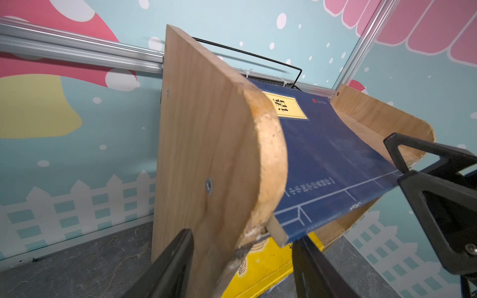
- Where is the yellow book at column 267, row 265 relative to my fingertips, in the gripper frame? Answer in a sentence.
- It's 3.7 centimetres to the right, 15.1 centimetres down and 7.1 centimetres forward.
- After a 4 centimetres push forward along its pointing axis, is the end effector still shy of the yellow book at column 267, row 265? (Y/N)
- Y
